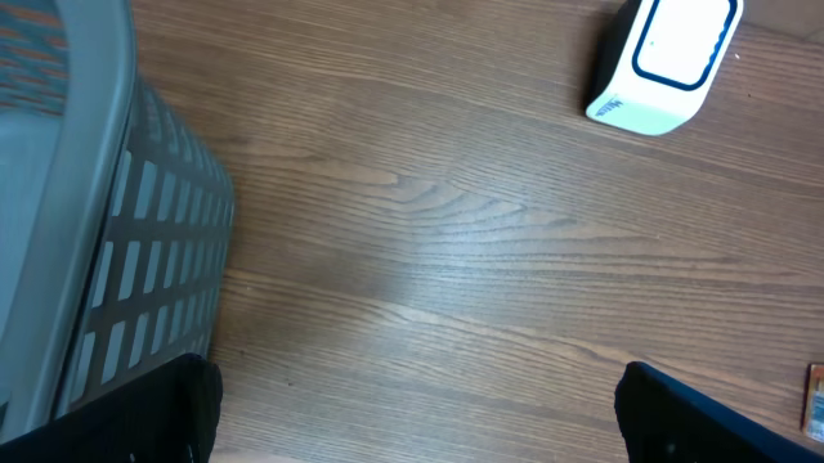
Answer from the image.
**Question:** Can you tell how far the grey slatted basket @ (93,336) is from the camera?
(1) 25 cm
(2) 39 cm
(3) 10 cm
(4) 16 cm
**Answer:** (4)

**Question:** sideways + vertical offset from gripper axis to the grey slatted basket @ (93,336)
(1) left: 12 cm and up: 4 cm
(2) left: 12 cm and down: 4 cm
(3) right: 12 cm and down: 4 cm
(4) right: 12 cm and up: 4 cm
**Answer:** (2)

